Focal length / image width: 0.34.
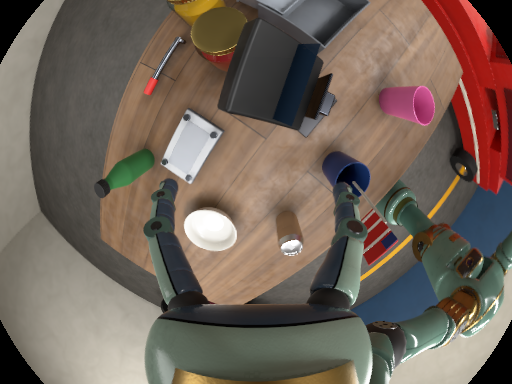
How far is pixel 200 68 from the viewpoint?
0.987 feet

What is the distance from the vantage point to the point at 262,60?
0.135 meters

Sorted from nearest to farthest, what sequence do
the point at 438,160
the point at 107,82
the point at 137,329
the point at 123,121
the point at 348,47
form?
the point at 348,47 → the point at 123,121 → the point at 107,82 → the point at 438,160 → the point at 137,329

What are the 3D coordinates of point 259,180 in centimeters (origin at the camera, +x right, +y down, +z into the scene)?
(0.9, -2.9, 43.0)

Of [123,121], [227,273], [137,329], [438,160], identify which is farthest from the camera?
[137,329]

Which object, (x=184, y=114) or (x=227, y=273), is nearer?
(x=184, y=114)

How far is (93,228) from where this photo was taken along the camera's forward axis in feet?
5.939

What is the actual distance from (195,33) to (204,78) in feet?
0.499

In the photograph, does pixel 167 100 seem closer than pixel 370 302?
Yes

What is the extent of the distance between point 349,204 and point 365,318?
416.6 centimetres

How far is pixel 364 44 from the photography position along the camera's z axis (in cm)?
24.7

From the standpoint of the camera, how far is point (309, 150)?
39.0 centimetres

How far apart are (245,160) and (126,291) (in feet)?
14.234

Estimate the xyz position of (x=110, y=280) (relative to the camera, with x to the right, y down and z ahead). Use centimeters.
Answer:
(-329.0, 200.1, 253.7)

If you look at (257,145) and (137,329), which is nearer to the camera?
(257,145)

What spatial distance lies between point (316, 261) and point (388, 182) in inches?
68.20

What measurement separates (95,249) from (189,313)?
3.766 m

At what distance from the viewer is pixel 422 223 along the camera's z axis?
0.379m

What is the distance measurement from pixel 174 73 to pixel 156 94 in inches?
2.69

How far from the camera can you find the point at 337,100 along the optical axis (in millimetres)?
328

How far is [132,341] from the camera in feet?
6.157

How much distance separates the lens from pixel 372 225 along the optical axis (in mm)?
223

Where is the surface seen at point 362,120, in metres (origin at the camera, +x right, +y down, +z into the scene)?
(0.264, -0.177, 0.345)
